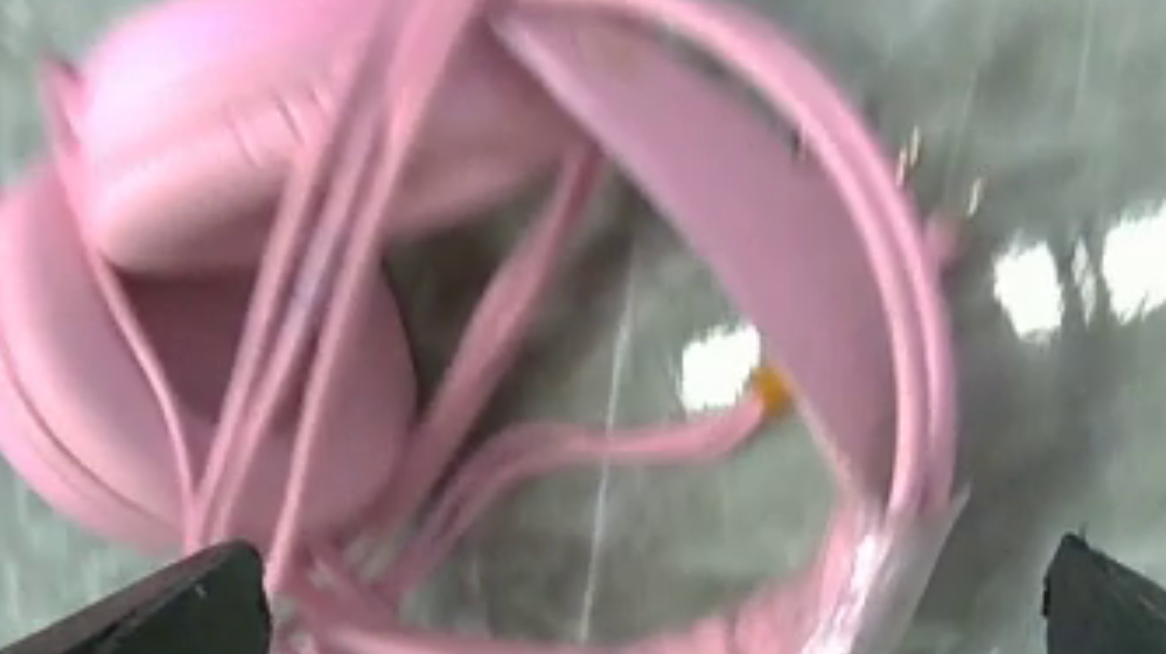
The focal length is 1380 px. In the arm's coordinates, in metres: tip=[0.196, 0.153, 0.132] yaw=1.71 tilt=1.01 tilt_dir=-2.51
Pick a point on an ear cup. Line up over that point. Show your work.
Ear cup: pixel (57, 386)
Spot straight below the gripper: (1100, 499)
Offset right in the image ≈ -0.178 m
Offset up in the image ≈ 0.020 m
Image right, in the arm's axes = (cos(yaw), sin(yaw)) = (cos(1.71), sin(1.71)) = (-0.139, 0.990)
Image up, in the arm's axes = (-sin(yaw), cos(yaw)) = (-0.990, -0.139)
Move = offset right × image right + offset up × image up = -0.178 × (-0.139, 0.990) + 0.020 × (-0.990, -0.139) = (0.005, -0.179) m
Target = tip + move = (0.196, 0.153) + (0.005, -0.179) = (0.201, -0.026) m
Distance to move = √(0.005² + (-0.179)²) = 0.179 m
Already lined up (within 0.02 m)? 0.179 ≥ 0.02, so no
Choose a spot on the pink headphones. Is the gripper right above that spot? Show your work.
Pink headphones: pixel (190, 361)
Spot straight below the gripper: (1100, 499)
Offset right in the image ≈ -0.163 m
Offset up in the image ≈ 0.026 m
Image right, in the arm's axes = (cos(yaw), sin(yaw)) = (cos(1.71), sin(1.71)) = (-0.139, 0.990)
Image up, in the arm's axes = (-sin(yaw), cos(yaw)) = (-0.990, -0.139)
Move = offset right × image right + offset up × image up = -0.163 × (-0.139, 0.990) + 0.026 × (-0.990, -0.139) = (-0.003, -0.165) m
Target = tip + move = (0.196, 0.153) + (-0.003, -0.165) = (0.193, -0.012) m
Distance to move = √((-0.003)² + (-0.165)²) = 0.165 m
Lined up (within 0.02 m)? 0.165 ≥ 0.02, so no
